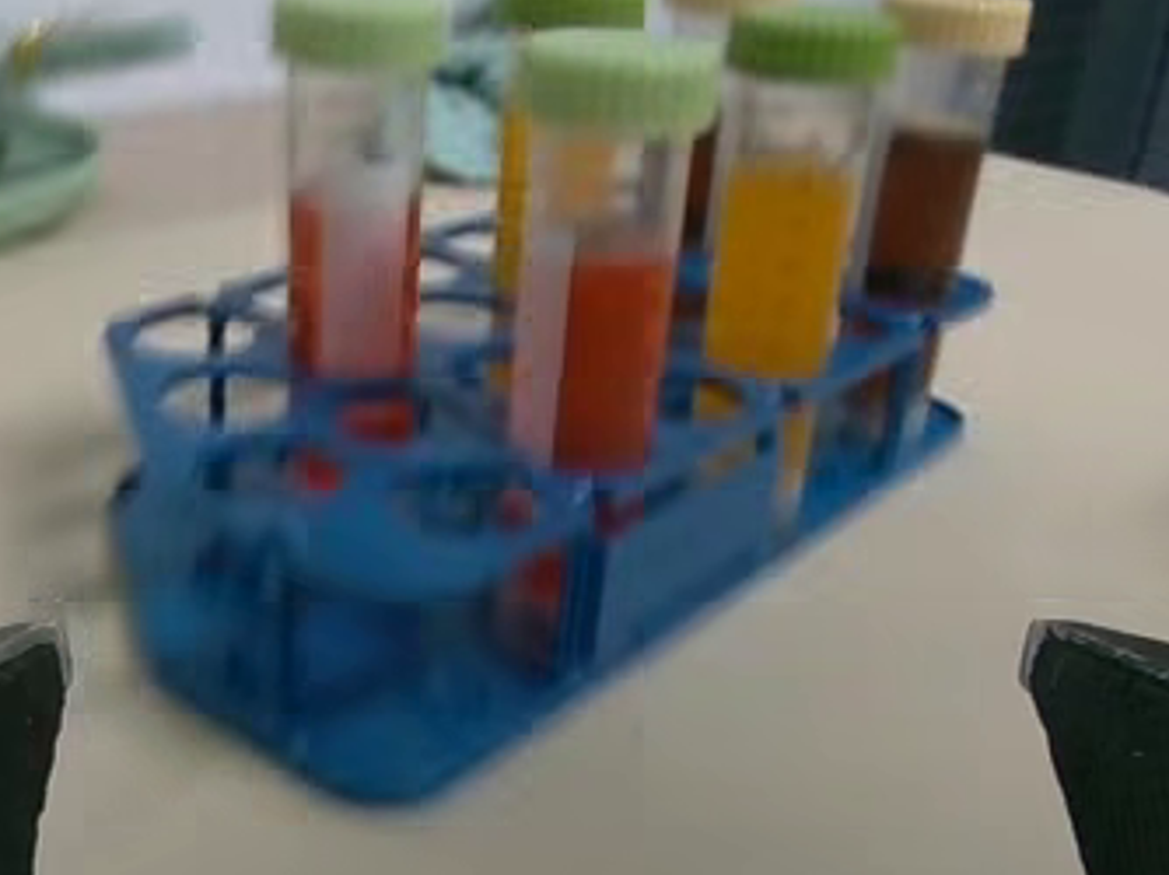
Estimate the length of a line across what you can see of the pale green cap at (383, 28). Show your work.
Actual size ≈ 3.3 cm
Opposite edges: (274, 28), (446, 28)
Size in pixels = 446 - 274 = 172 px
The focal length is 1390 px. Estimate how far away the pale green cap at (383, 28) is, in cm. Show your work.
Distance = focal length * actual size / size in pixels = 1390 * 3.3 / 172 = 26.7 cm
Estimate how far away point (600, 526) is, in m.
0.25
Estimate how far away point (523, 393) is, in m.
0.26
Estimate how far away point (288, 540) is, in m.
0.23
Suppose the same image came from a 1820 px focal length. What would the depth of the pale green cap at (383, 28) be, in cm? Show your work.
Distance = focal length * actual size / size in pixels = 1820 * 3.3 / 172 = 34.9 cm
